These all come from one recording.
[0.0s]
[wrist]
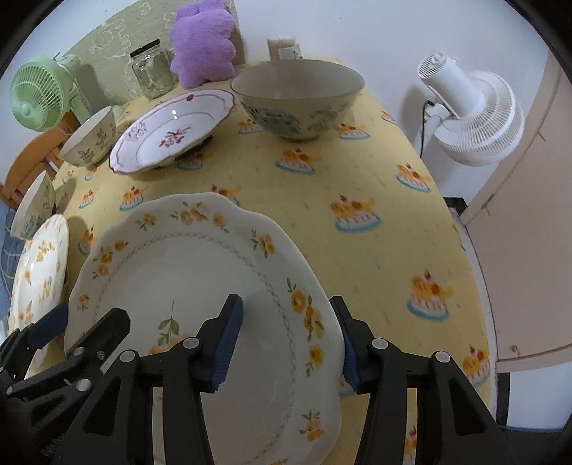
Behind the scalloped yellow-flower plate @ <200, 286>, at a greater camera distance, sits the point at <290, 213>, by 3.7 cm.
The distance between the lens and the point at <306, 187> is 18.3 cm.
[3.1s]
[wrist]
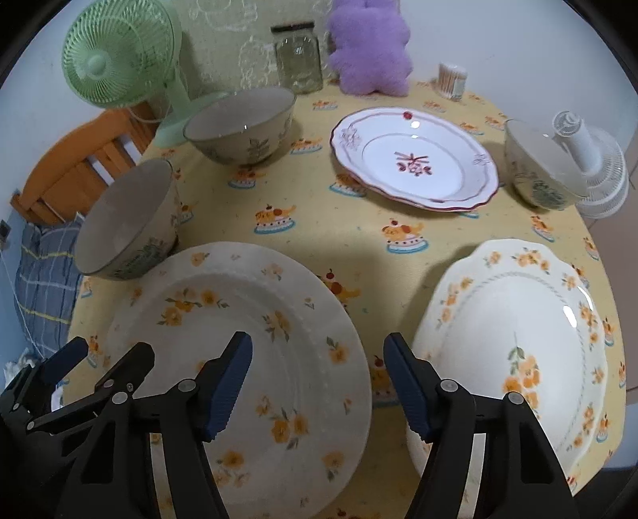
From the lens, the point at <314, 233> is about 20.6 cm away.
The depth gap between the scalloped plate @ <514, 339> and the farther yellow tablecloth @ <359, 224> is 6.7 cm.
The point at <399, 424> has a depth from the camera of 13.4 cm.
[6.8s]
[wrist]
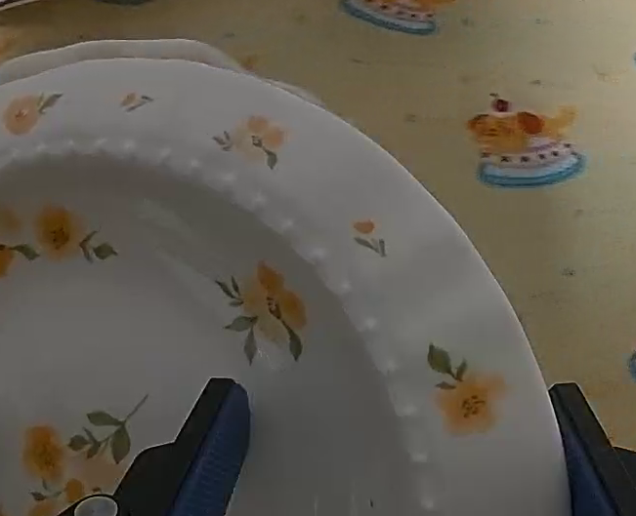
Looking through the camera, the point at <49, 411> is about 13.8 cm away.
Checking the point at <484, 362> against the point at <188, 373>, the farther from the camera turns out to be the point at <188, 373>.
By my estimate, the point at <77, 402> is 13.7 cm from the camera.
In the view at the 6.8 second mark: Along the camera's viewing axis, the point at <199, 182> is 12.0 cm out.
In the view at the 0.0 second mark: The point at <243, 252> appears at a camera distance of 12.7 cm.
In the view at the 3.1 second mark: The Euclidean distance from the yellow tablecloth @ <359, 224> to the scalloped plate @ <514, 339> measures 16.4 cm.
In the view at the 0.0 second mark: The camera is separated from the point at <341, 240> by 15.8 cm.
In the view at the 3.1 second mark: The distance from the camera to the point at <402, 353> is 9.5 cm.
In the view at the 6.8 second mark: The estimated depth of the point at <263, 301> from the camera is 12.5 cm.
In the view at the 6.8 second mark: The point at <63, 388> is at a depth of 13.8 cm.
